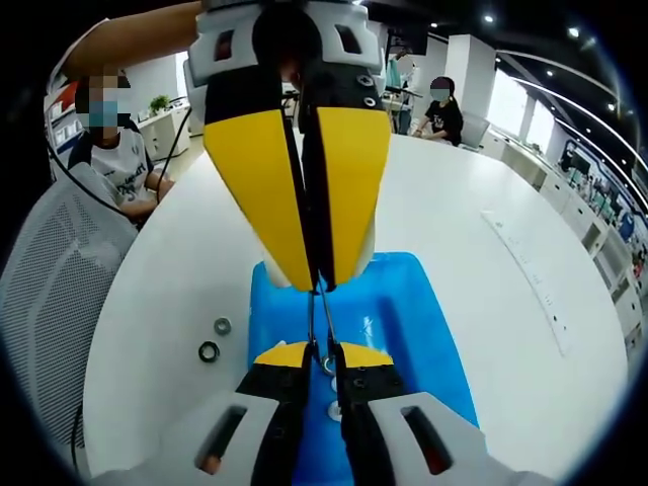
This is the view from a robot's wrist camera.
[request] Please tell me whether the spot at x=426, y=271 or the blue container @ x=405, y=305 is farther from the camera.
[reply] The spot at x=426, y=271, I'd say.
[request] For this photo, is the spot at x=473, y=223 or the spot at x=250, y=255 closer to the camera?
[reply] It looks like the spot at x=250, y=255 is nearer.
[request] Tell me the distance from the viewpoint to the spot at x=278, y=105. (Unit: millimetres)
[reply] About 46 millimetres from the camera.
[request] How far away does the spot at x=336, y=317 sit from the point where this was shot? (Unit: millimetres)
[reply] The spot at x=336, y=317 sits about 170 millimetres away.
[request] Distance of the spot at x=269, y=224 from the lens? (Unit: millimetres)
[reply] Roughly 51 millimetres.
